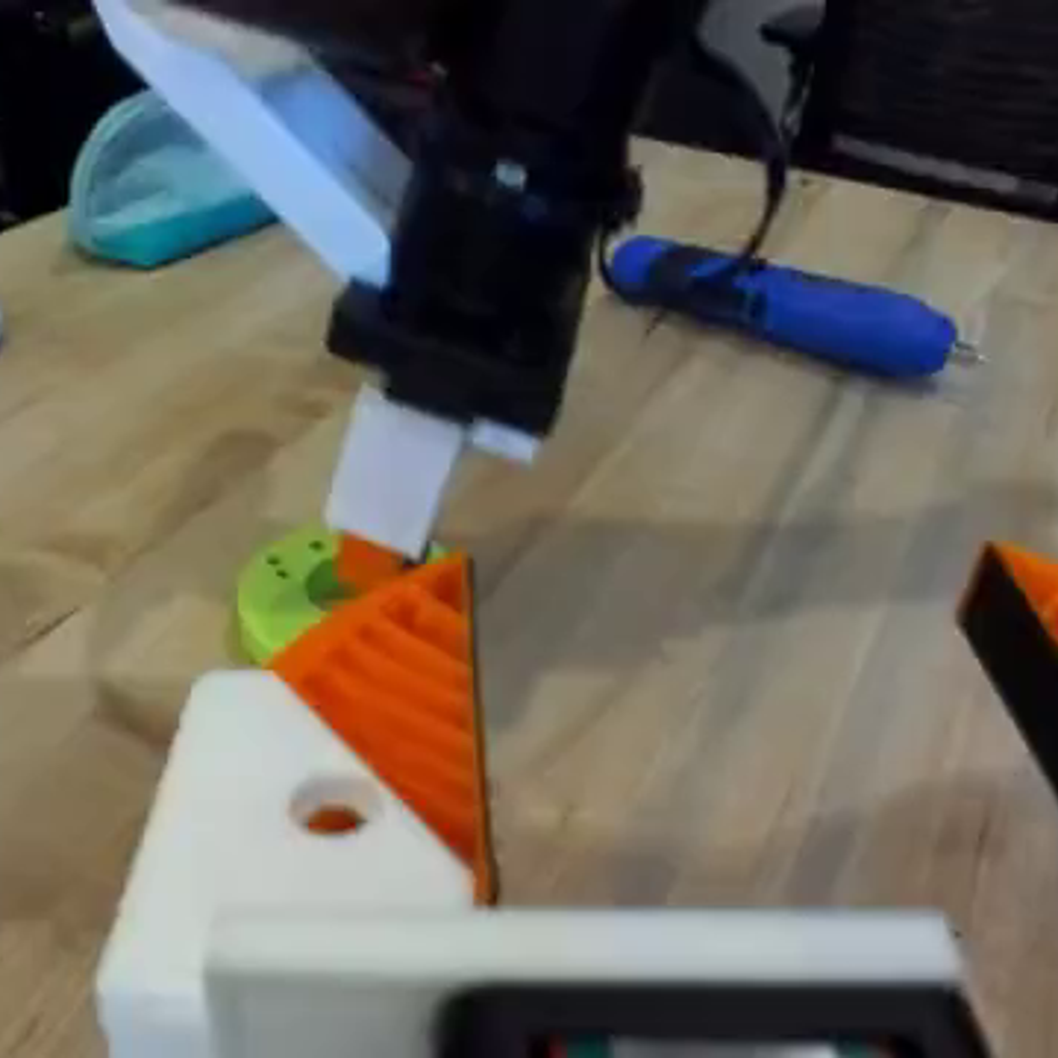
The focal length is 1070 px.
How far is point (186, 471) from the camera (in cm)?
50.5
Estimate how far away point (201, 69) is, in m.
0.269
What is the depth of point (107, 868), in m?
0.331
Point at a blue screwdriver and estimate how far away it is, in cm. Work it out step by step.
Pixel: (856, 324)
Edges: (783, 344), (799, 273)
Apparent size = √((799 - 783)² + (344 - 273)²) = 73 px
Physical size ≈ 4.1 cm
Distance from the camera = focal length · physical size / apparent size = 1070 · 4.1 / 73 = 60.1 cm
